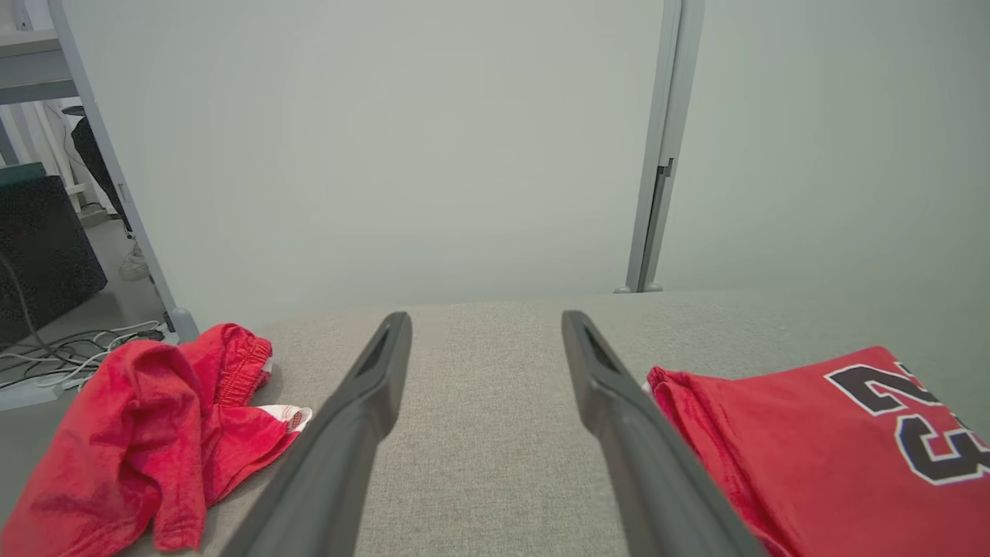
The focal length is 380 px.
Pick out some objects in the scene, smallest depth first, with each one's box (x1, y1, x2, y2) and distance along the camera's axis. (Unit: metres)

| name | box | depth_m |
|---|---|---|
| folded red jersey | [649, 347, 990, 557] | 0.222 |
| crumpled red cloth | [0, 324, 298, 557] | 0.232 |

